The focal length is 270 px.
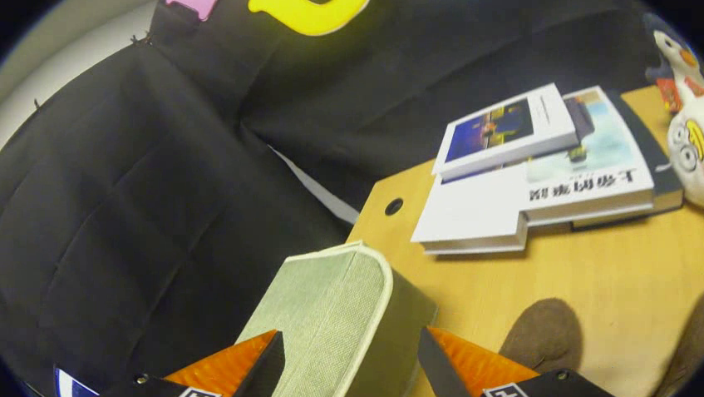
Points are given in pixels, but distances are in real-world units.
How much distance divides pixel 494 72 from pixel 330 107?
0.466m

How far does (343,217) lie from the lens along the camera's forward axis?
1171mm

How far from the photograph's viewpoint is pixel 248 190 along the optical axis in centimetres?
95.6

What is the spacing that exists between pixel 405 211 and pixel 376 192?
0.223 m

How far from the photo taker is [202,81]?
0.888 meters

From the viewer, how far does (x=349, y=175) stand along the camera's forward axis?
960mm

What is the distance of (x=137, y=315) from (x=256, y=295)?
44.8 cm

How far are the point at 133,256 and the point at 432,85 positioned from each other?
3.363ft

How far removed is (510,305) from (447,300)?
100 millimetres

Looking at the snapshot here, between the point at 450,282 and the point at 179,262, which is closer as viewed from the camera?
the point at 450,282

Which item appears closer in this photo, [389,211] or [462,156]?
[462,156]

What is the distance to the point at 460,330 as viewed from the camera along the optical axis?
0.284 meters

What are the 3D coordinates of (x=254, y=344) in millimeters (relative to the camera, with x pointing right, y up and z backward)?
(-49, -82, -111)

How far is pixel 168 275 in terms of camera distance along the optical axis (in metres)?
0.711

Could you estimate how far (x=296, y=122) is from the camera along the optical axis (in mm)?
872

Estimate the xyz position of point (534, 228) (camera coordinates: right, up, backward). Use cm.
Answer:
(25.7, -4.1, -31.9)

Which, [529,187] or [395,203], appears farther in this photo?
[395,203]

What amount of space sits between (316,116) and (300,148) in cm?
19.1

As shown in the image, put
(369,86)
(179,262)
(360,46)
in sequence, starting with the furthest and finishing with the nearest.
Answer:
(179,262), (369,86), (360,46)

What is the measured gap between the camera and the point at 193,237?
0.802m

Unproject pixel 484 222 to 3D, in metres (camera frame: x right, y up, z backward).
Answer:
(0.166, -0.032, -0.314)

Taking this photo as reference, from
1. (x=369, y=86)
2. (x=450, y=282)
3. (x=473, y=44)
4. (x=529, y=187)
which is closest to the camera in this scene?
(x=529, y=187)

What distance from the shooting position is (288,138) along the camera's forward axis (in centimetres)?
94.7
